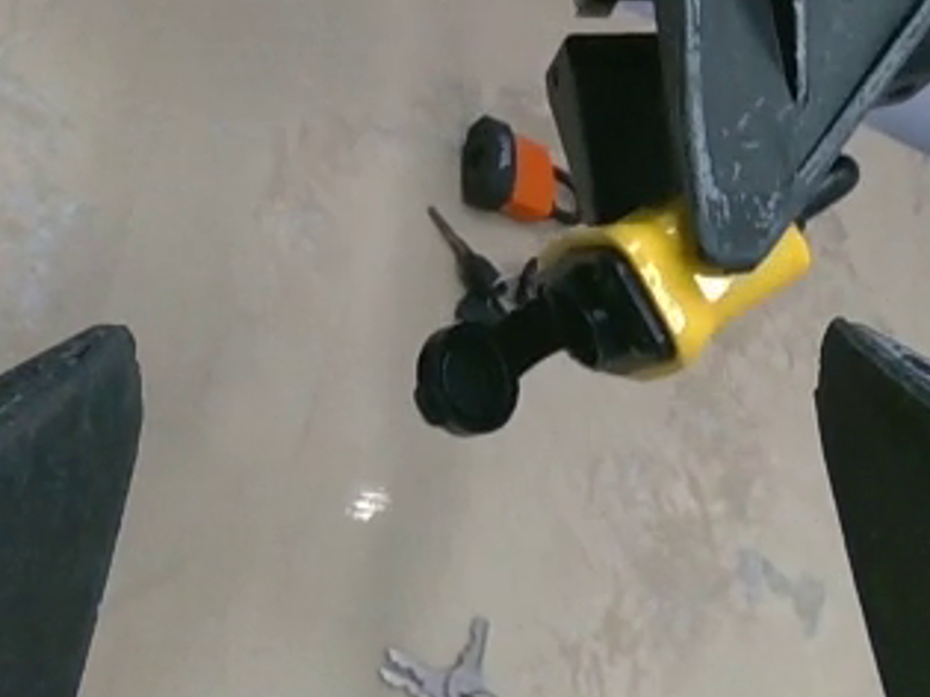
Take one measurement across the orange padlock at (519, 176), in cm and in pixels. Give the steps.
True span ~ 4.1 cm
Edges: (509, 216), (530, 139)
Apparent span = sqrt((530 - 509)**2 + (216 - 139)**2) = 80 px
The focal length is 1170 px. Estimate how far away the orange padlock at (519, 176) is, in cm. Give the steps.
Depth = focal length * true span / apparent span = 1170 * 4.1 / 80 = 60.0 cm
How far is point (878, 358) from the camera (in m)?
0.127
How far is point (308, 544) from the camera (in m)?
0.436
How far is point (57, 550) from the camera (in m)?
0.120
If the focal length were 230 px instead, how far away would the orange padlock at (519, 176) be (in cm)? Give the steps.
Depth = focal length * true span / apparent span = 230 * 4.1 / 80 = 11.8 cm
